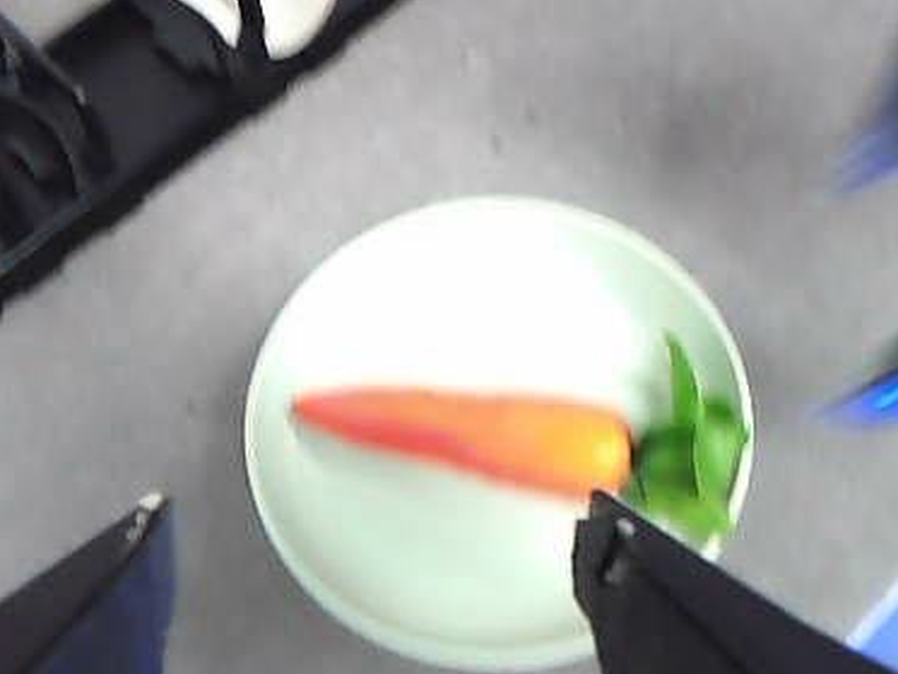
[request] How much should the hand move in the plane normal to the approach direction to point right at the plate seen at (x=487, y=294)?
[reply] 4.9 centimetres right / 9.5 centimetres down
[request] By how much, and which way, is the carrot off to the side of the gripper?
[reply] 6.1 centimetres right
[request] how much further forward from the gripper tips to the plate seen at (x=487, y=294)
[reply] about 35.1 centimetres
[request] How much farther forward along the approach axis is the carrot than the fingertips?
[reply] about 26.3 centimetres
